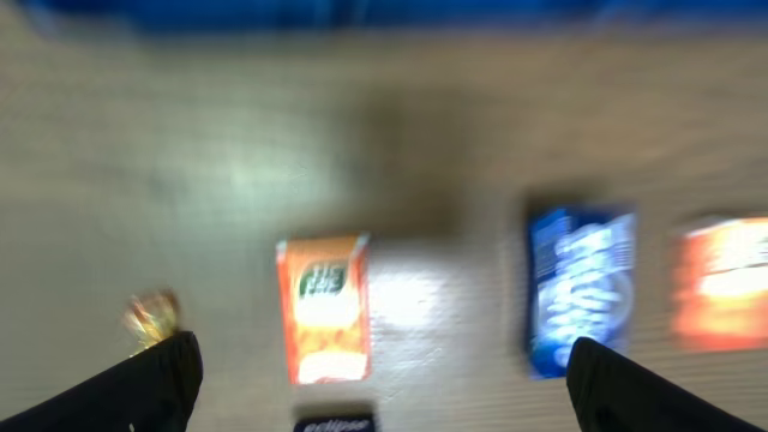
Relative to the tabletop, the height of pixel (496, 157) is 0.0 centimeters.
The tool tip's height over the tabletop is 8.5 centimeters.
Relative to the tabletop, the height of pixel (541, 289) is 2.2 centimeters.
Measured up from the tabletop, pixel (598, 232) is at 2.0 centimeters.
